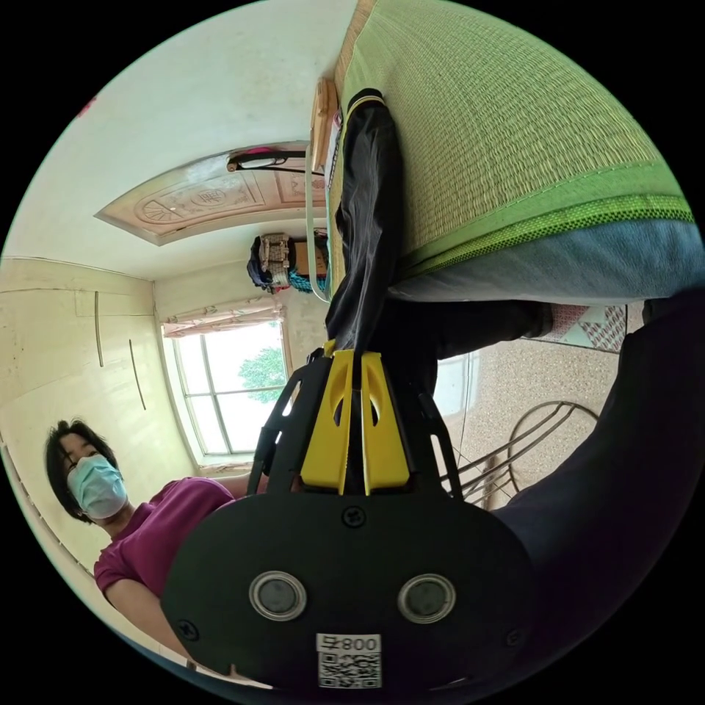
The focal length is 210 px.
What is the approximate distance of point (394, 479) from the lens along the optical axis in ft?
0.196

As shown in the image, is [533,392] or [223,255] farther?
[223,255]

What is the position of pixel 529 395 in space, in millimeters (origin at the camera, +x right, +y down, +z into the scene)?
(615, 133, 583)

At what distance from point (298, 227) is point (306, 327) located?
4.592 feet

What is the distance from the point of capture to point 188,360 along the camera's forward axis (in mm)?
2924

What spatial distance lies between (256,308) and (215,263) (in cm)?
95.8

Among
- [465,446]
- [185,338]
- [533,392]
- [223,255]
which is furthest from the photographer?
[185,338]

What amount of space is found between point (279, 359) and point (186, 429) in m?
2.419

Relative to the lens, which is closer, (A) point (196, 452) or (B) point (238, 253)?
(B) point (238, 253)

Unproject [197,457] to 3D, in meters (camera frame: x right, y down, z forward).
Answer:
(-3.203, 1.985, 3.121)

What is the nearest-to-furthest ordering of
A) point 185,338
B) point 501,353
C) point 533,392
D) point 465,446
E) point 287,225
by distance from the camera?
point 533,392 → point 501,353 → point 465,446 → point 287,225 → point 185,338

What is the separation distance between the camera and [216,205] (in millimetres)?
1247

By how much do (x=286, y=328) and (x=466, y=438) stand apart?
2659mm

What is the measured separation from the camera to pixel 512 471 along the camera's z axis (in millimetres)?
623

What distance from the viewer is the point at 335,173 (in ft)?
1.833

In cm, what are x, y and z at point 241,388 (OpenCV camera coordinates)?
(-196.4, 51.6, 316.1)

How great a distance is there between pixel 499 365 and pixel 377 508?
868mm

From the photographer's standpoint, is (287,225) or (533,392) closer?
(533,392)

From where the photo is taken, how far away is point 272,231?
74.20 inches

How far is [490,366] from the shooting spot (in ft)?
2.491

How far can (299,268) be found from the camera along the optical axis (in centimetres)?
214.6

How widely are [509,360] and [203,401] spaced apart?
167.99 inches

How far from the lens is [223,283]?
8.269ft
